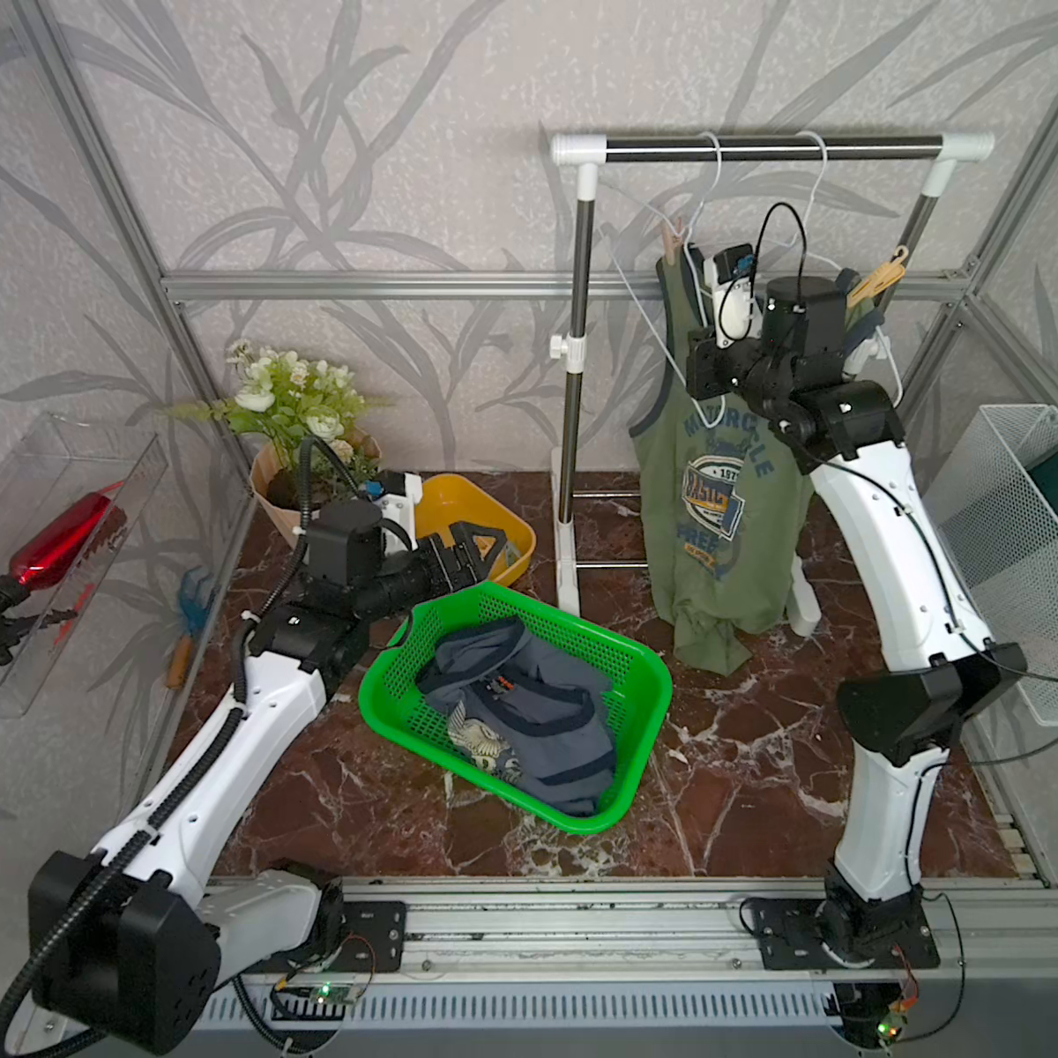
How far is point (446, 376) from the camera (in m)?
1.115
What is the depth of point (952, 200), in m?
0.885
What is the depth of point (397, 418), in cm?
116.9
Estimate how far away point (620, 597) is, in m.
1.058
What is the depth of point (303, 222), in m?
0.910
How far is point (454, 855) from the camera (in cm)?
81.1
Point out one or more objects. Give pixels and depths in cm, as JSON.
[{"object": "navy blue tank top", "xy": [537, 715], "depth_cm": 81.4}, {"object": "metal clothes rack", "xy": [940, 150], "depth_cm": 64.3}]
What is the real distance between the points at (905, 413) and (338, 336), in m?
0.972
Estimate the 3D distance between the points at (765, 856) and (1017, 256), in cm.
88.1
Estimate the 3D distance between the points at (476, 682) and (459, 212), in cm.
64.8
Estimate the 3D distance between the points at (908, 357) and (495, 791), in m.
0.952
